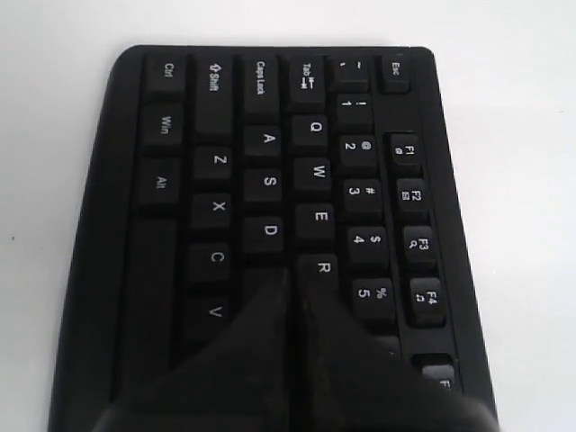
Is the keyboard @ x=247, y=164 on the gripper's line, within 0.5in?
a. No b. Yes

a

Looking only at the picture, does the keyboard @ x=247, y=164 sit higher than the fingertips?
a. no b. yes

b

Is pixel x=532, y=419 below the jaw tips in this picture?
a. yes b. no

a

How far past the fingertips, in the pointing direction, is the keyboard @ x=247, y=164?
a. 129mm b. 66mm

b

